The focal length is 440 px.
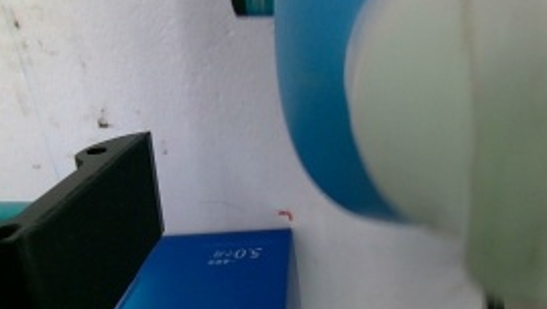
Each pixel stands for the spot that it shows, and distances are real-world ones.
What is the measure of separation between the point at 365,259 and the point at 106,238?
10.49 inches

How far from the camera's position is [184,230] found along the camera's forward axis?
0.326m

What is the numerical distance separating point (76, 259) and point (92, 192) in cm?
1.1

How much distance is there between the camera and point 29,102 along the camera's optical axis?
0.300 meters

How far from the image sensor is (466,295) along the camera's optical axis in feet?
1.078

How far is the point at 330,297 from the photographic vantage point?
0.338 m

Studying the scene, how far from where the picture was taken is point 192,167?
1.006 feet

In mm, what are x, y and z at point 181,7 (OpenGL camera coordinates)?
(-54, 88, -269)

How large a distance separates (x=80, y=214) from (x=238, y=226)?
0.817 feet

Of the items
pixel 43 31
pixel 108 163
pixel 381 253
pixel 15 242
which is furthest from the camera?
pixel 381 253

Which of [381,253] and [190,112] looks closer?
[190,112]

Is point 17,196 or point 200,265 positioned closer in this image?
point 200,265

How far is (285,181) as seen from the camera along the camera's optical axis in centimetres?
30.5

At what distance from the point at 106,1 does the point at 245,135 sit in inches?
4.50

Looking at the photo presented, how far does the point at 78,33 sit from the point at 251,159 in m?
0.130

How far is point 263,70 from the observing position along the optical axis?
0.278 meters

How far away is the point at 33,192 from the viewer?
324 millimetres

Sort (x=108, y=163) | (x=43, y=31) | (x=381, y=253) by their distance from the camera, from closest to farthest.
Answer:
1. (x=108, y=163)
2. (x=43, y=31)
3. (x=381, y=253)

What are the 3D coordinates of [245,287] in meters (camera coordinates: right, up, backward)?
(-0.015, -0.077, -0.263)

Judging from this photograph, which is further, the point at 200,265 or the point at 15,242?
the point at 200,265

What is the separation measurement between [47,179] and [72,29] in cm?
10.5

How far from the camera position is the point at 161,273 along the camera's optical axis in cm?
28.7

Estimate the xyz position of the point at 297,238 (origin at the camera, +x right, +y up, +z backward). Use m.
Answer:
(0.019, -0.060, -0.321)
